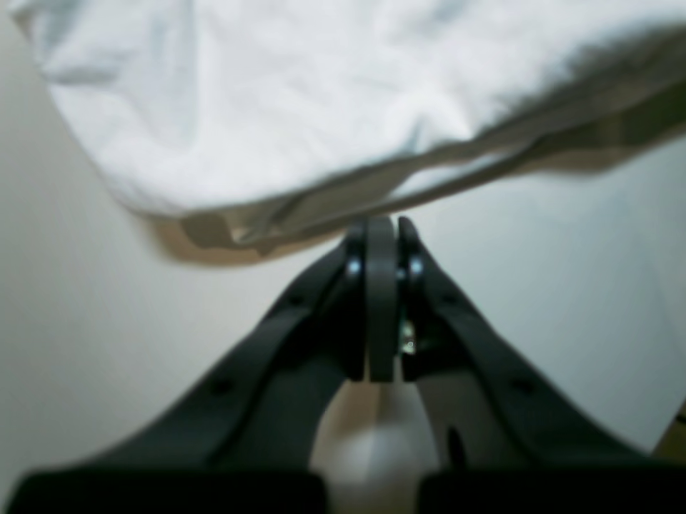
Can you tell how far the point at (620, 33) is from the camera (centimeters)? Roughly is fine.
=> Close to 12 centimeters.
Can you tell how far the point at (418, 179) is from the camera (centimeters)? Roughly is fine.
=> Close to 16 centimeters.
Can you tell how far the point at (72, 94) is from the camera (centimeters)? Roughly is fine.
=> Close to 17 centimeters.
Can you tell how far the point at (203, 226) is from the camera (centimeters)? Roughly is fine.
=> Close to 18 centimeters.
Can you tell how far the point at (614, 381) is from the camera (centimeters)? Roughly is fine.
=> Close to 15 centimeters.
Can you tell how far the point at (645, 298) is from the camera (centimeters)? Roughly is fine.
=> Close to 15 centimeters.
